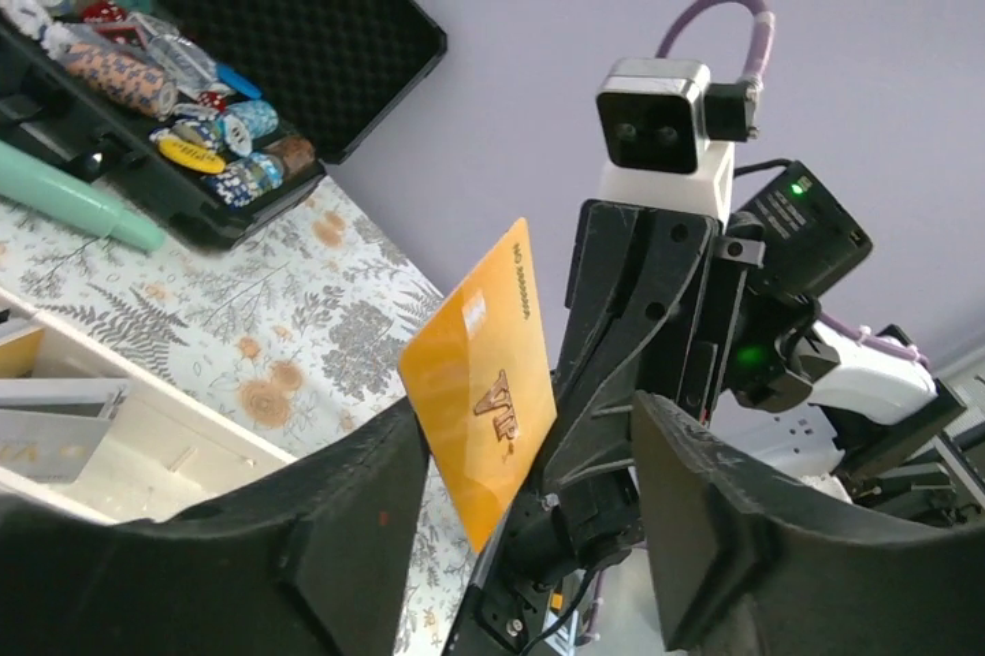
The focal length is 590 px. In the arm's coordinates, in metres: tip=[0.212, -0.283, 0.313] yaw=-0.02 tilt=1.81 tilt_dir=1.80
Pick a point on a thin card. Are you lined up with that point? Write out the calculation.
Thin card: pixel (474, 362)
Going straight down, the gripper lands at: (485, 447)
Gap right in the picture ~ -0.019 m
Gap up in the picture ~ 0.002 m
Picture right, in the arm's axes = (cos(yaw), sin(yaw)) = (cos(-0.02), sin(-0.02)) = (1.000, -0.020)
Picture up, in the arm's axes = (-sin(yaw), cos(yaw)) = (0.020, 1.000)
Move = gap right * picture right + gap up * picture up = -0.019 * (1.000, -0.020) + 0.002 * (0.020, 1.000) = (-0.019, 0.002) m
Target = tip + move = (0.212, -0.283) + (-0.019, 0.002) = (0.193, -0.281) m
Distance to move = sqrt((-0.019)**2 + 0.002**2) = 0.019 m
Lined up (within 0.02 m)? 0.019 < 0.02, so yes
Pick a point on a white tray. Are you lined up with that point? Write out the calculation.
White tray: pixel (175, 457)
Going straight down, the gripper lands at: (485, 447)
Gap right in the picture ~ -0.048 m
Gap up in the picture ~ 0.163 m
Picture right, in the arm's axes = (cos(yaw), sin(yaw)) = (cos(-0.02), sin(-0.02)) = (1.000, -0.020)
Picture up, in the arm's axes = (-sin(yaw), cos(yaw)) = (0.020, 1.000)
Move = gap right * picture right + gap up * picture up = -0.048 * (1.000, -0.020) + 0.163 * (0.020, 1.000) = (-0.045, 0.164) m
Target = tip + move = (0.212, -0.283) + (-0.045, 0.164) = (0.167, -0.119) m
Distance to move = sqrt((-0.045)**2 + 0.164**2) = 0.170 m
Lined up (within 0.02 m)? 0.170 >= 0.02, so no
